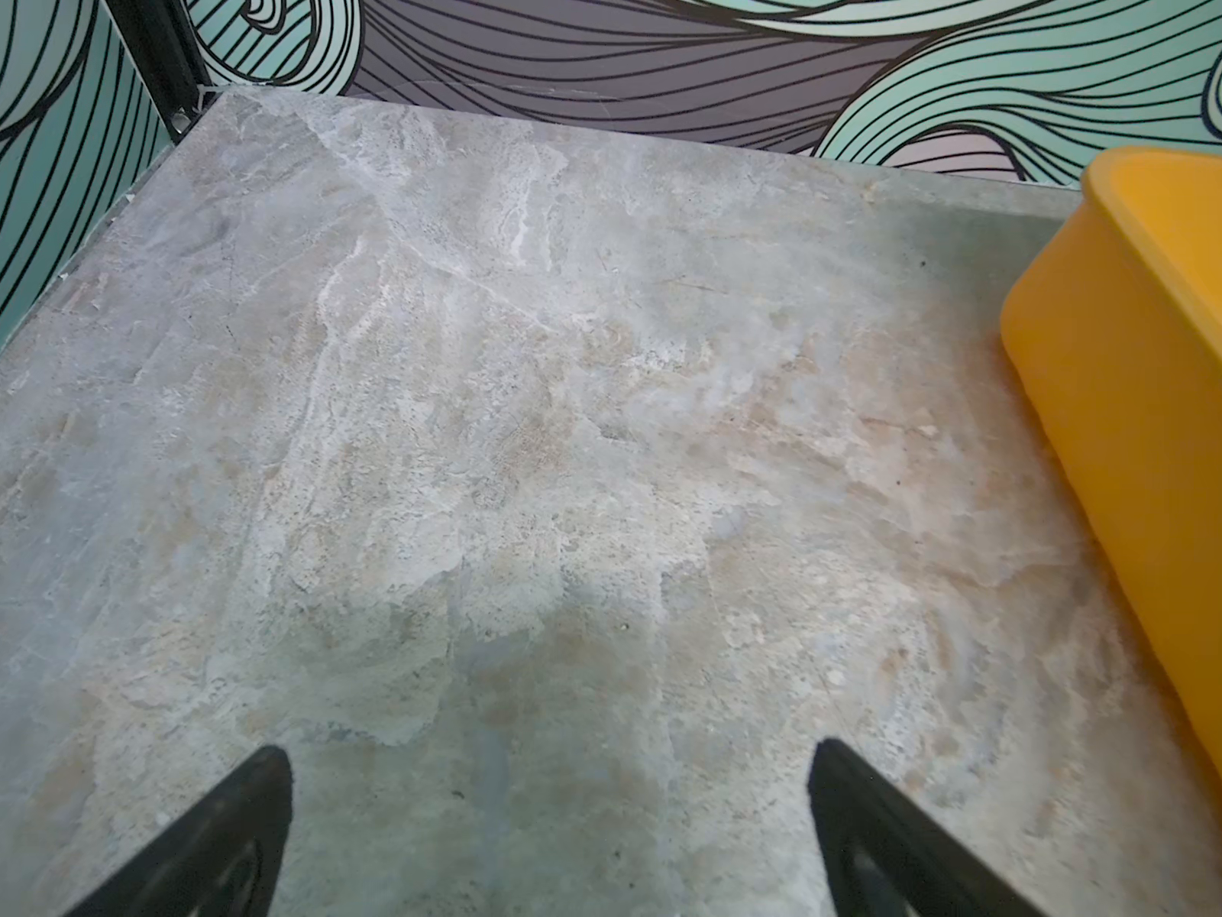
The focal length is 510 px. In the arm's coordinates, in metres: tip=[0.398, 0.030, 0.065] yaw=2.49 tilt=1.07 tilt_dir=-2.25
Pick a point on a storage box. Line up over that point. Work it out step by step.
Storage box: pixel (1158, 381)
Where the gripper would land: (539, 788)
Gap right in the picture: about 0.203 m
Gap up in the picture: about 0.105 m
Picture right, in the arm's axes = (cos(yaw), sin(yaw)) = (cos(2.49), sin(2.49)) = (-0.795, 0.606)
Picture up, in the arm's axes = (-sin(yaw), cos(yaw)) = (-0.606, -0.795)
Move = gap right * picture right + gap up * picture up = 0.203 * (-0.795, 0.606) + 0.105 * (-0.606, -0.795) = (-0.225, 0.040) m
Goal = tip + move = (0.398, 0.030) + (-0.225, 0.040) = (0.173, 0.070) m
Length of the move = sqrt((-0.225)^2 + 0.040^2) = 0.229 m
Already lined up (within 0.02 m)? 0.229 >= 0.02, so no
